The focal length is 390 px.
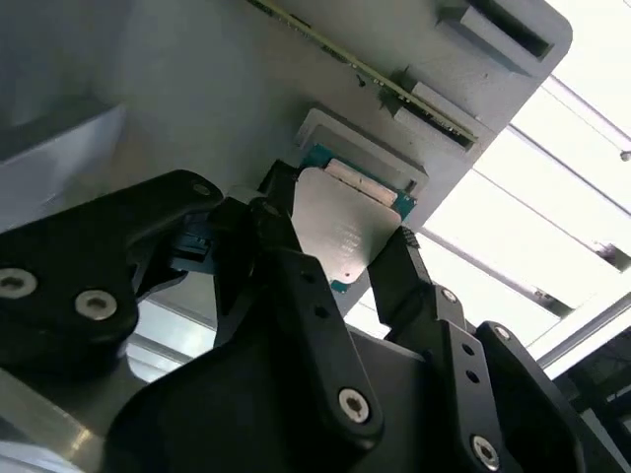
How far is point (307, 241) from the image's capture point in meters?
0.152

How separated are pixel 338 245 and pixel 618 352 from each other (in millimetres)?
1570

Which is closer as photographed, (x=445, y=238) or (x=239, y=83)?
(x=239, y=83)

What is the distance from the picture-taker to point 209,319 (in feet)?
0.771

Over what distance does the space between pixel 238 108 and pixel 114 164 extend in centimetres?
6.4

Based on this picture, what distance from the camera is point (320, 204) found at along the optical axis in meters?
0.144

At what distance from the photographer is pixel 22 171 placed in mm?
115

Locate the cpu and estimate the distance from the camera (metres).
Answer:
[345, 223], 0.148 metres

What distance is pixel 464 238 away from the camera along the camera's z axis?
0.650 ft

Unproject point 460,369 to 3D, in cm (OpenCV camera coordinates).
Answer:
(3.3, 3.0, 8.6)

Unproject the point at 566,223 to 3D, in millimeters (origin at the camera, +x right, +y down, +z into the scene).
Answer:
(126, -5, 193)

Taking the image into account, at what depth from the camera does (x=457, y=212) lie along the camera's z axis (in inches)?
7.49

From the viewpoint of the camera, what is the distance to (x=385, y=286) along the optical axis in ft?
0.479

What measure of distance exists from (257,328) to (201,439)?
0.028m

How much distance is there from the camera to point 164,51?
152 mm

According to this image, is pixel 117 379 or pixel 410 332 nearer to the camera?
pixel 117 379

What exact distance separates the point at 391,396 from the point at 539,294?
6.96 inches

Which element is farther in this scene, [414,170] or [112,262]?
[414,170]
